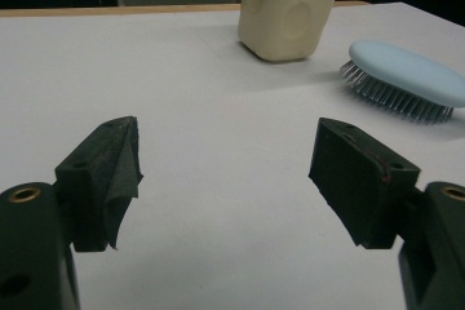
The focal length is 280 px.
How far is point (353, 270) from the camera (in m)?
0.150
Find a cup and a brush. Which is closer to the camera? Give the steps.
Cup: pixel (286, 26), depth: about 29.1 cm
Brush: pixel (411, 80), depth: about 24.7 cm
Comparison: 24.7 < 29.1
Answer: brush
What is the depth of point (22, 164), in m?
0.178
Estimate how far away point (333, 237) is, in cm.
16.4
